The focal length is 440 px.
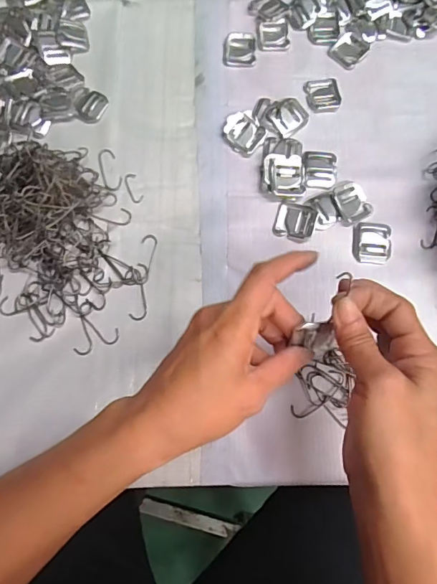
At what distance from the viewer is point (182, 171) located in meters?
0.400

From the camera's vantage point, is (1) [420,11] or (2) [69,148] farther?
(1) [420,11]

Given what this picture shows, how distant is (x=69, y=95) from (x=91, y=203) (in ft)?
0.391

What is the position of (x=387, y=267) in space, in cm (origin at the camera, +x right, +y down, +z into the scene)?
(14.5, -2.0, 37.7)

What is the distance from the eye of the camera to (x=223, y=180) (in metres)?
0.396

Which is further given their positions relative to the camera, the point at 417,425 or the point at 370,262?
the point at 370,262

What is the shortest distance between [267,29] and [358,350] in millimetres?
358

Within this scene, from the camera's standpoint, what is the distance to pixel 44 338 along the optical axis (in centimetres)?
35.3

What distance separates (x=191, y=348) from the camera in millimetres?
244

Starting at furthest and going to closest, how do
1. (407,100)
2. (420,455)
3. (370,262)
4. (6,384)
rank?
1. (407,100)
2. (370,262)
3. (6,384)
4. (420,455)

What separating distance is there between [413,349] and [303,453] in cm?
14.4

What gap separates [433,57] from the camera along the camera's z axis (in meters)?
0.439

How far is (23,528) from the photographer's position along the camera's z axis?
227 millimetres

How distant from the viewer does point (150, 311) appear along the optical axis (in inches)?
14.27

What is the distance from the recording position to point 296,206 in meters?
0.389

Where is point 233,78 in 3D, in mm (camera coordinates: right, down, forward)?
(15, -206, 427)

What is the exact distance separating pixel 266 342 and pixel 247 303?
62 mm

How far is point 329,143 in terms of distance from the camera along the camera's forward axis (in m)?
0.410

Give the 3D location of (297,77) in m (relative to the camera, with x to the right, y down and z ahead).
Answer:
(0.077, -0.208, 0.427)

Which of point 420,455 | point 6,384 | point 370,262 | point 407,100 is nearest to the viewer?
point 420,455

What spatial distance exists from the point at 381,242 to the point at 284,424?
0.573ft

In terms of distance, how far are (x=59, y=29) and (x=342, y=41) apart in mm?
280
